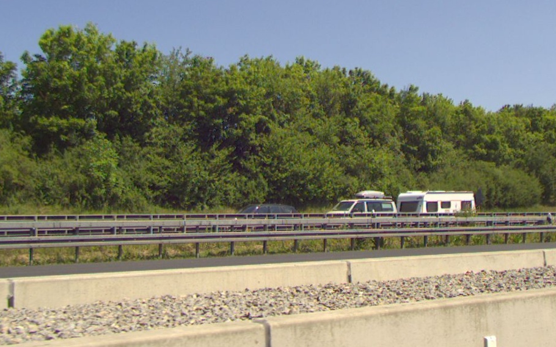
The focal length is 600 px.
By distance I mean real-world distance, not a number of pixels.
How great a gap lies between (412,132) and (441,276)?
53889 millimetres

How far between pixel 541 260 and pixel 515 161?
63939 millimetres

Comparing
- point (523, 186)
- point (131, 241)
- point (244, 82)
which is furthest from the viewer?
point (523, 186)

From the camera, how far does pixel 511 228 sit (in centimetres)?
3230

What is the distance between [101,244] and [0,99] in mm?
27518

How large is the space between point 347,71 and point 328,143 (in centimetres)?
1087

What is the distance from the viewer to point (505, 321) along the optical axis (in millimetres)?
4081

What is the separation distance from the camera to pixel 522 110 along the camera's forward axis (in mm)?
73950

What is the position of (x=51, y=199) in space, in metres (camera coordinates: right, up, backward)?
(-15.01, -1.67, -38.99)

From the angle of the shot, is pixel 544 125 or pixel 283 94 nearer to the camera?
pixel 283 94

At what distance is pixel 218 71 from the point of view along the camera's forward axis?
153 feet

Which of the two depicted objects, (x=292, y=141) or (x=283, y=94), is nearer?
(x=292, y=141)

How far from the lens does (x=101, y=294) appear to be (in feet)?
16.7

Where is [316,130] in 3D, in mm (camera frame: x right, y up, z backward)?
(3255, 3471, -51232)

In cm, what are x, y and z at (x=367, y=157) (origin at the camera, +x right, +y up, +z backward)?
(787, 133, -5382)

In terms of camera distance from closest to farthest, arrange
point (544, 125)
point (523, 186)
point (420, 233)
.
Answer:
point (420, 233) < point (523, 186) < point (544, 125)

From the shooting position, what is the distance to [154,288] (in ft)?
17.7

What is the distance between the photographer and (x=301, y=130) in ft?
169

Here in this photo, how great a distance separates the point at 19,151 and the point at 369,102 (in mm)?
31261

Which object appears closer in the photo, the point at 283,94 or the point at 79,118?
the point at 79,118

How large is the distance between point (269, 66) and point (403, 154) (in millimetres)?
15067

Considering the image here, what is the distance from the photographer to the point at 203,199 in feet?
146

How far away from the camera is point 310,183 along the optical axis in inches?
1933
